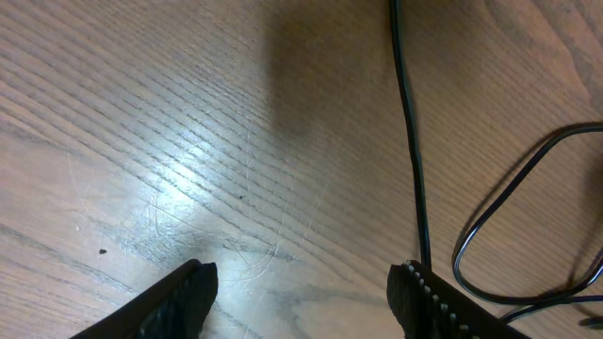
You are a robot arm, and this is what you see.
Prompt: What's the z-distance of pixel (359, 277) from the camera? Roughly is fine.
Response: Roughly 8 in

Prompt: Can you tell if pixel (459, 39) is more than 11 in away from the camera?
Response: No

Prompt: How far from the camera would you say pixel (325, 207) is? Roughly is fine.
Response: Roughly 8 in

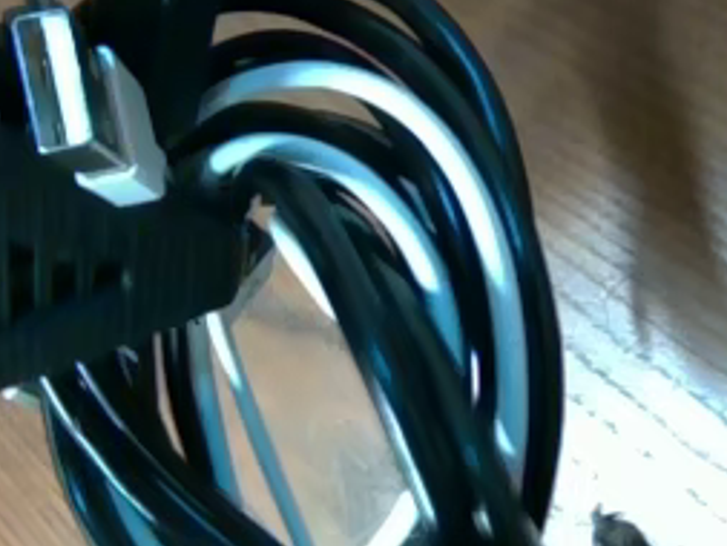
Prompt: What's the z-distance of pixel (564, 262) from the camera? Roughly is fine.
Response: Roughly 8 in

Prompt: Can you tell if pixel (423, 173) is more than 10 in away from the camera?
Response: No

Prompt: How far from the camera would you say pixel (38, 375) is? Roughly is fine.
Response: Roughly 5 in

